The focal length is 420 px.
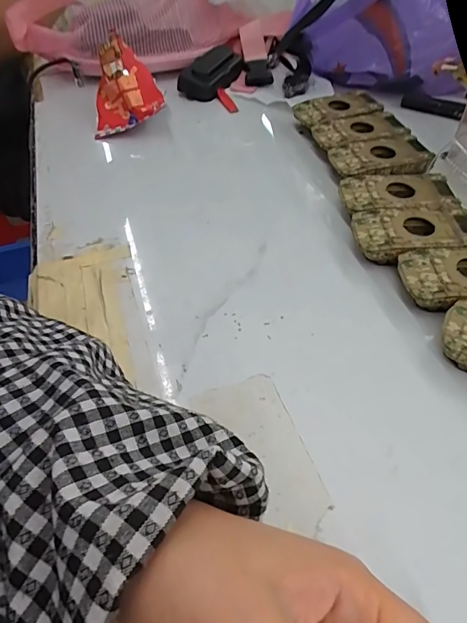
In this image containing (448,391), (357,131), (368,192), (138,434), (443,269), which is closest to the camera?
(138,434)

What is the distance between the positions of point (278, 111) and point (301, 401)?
39.5 cm

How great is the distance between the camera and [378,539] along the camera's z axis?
216 millimetres

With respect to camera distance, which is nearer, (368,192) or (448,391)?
(448,391)

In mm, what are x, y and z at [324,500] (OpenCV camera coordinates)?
(49, 103, 227)

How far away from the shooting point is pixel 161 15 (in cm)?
58.5

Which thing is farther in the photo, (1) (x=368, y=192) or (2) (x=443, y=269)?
(1) (x=368, y=192)

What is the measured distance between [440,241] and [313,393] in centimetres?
16.5

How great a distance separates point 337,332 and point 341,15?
399mm

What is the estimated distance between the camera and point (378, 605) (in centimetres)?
13.0

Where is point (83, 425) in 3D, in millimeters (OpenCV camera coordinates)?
(-55, 41, 152)

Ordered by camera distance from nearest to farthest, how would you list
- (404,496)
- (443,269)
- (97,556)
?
(97,556) → (404,496) → (443,269)

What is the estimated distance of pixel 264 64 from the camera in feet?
1.82

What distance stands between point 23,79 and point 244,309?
580mm

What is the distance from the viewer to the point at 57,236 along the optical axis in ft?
1.22

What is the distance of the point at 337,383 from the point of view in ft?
0.90

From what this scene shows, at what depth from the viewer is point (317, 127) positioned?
0.45m

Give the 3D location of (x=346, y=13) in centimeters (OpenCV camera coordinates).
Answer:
(12.9, -34.0, 47.6)

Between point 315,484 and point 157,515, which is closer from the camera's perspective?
point 157,515

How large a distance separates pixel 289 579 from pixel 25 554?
82mm

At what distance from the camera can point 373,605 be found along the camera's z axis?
0.13 m

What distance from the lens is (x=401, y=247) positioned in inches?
12.75

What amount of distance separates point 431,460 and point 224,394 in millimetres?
127
